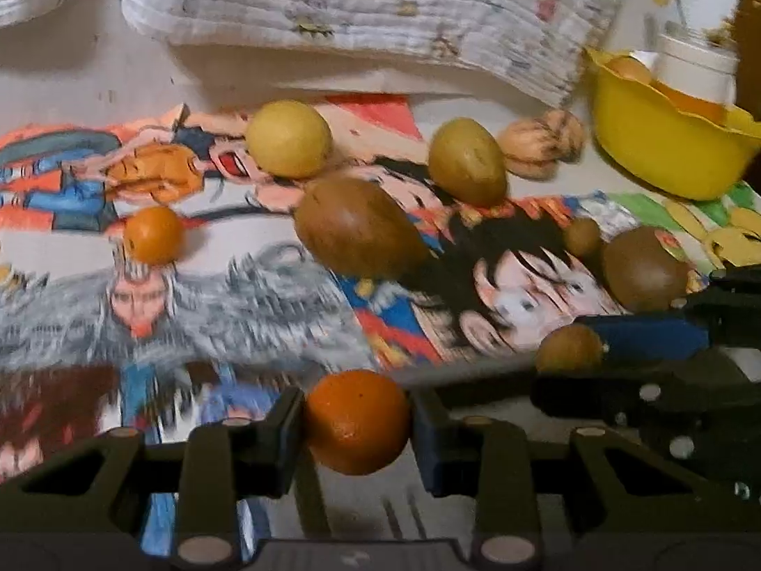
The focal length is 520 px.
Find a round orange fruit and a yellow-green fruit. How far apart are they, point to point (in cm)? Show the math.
Round orange fruit: pixel (357, 412), depth ≈ 13.5 cm
Yellow-green fruit: pixel (467, 159), depth ≈ 34.8 cm
Offset across the image ≈ 14.0 cm
Depth offset = 34.8 - 13.5 = 21.3 cm
Straight-line distance = √(offset across the image² + depth offset²) = √(14.0² + 21.3²) = 25.5 cm
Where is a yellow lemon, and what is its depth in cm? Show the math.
Pixel: (289, 138)
Edge pixels: (244, 141), (333, 141)
Apparent span = 333 - 244 = 89 px
True span ≈ 6.3 cm
Depth = focal length × true span / apparent span = 520 × 6.3 / 89 = 36.8 cm
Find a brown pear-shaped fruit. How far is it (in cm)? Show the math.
Pixel: (359, 228)
Edge pixels: (311, 182), (403, 281)
Apparent span = √((403 - 311)² + (281 - 182)²) = 135 px
True span ≈ 7.5 cm
Depth = focal length × true span / apparent span = 520 × 7.5 / 135 = 28.9 cm
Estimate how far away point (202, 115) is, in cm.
41.2
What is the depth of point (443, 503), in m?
0.187
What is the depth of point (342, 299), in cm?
27.4
